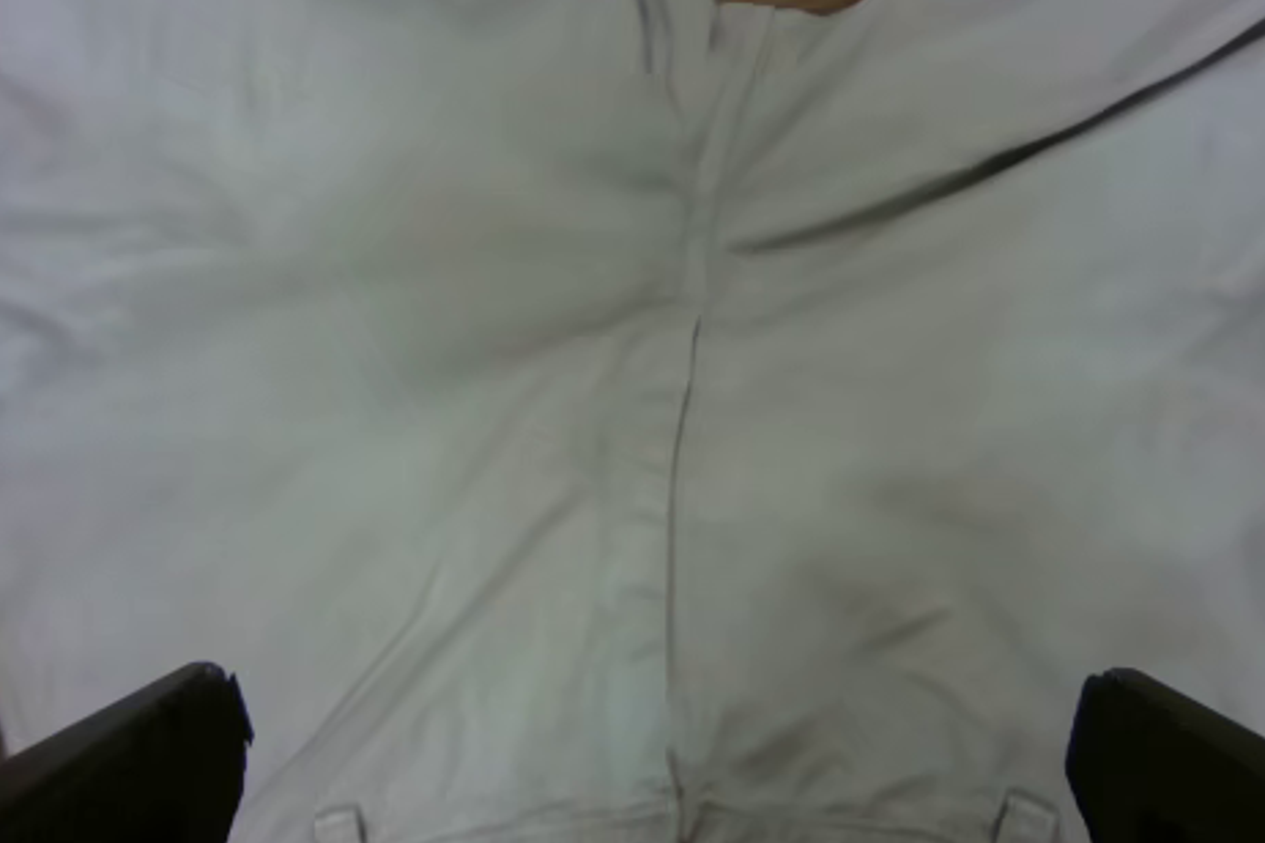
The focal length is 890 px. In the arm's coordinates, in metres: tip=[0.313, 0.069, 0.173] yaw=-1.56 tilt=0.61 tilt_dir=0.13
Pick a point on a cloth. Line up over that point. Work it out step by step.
Cloth: at (644, 376)
Spot straight below the gripper: (710, 607)
Error right in the image: about -0.021 m
Error up in the image: about 0.073 m
Image right, in the arm's axes = (cos(yaw), sin(yaw)) = (cos(-1.56), sin(-1.56)) = (0.011, -1.000)
Image up, in the arm's axes = (-sin(yaw), cos(yaw)) = (1.000, 0.011)
Move = error right * image right + error up * image up = -0.021 * (0.011, -1.000) + 0.073 * (1.000, 0.011) = (0.073, 0.022) m
Target = tip + move = (0.313, 0.069) + (0.073, 0.022) = (0.386, 0.091) m
Length of the move = sqrt(0.073^2 + 0.022^2) = 0.076 m
Lined up to begin with (within 0.02 m)? 0.076 >= 0.02, so no
